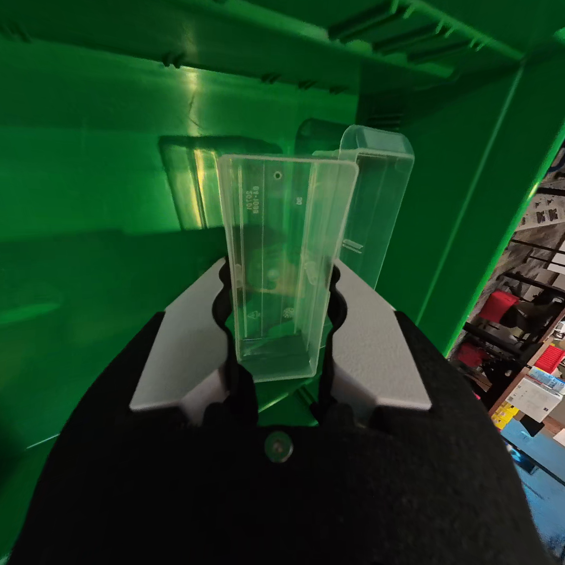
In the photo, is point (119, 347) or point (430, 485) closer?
point (430, 485)

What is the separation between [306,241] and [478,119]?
0.11 meters

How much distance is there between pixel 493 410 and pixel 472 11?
8.911ft

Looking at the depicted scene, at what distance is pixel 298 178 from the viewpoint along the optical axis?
0.11 meters

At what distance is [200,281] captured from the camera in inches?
4.27

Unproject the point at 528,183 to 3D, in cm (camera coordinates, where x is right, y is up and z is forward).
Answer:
(12.0, 4.8, 11.6)

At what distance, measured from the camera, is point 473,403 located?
61 mm

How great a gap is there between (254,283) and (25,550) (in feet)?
0.35

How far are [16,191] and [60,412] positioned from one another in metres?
0.12

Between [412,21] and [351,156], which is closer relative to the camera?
[412,21]

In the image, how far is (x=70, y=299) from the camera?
0.382ft

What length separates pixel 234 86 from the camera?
0.372 ft

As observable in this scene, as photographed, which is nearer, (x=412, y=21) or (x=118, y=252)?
(x=412, y=21)

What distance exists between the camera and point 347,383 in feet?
0.22

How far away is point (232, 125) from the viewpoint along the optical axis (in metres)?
0.12

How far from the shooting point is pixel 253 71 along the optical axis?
0.357 feet

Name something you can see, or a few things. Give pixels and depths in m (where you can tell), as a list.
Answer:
- clear drawer [284, 263]
- green bin [91, 183]: 0.102 m

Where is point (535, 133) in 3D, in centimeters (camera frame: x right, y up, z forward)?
(11.6, 6.9, 10.9)
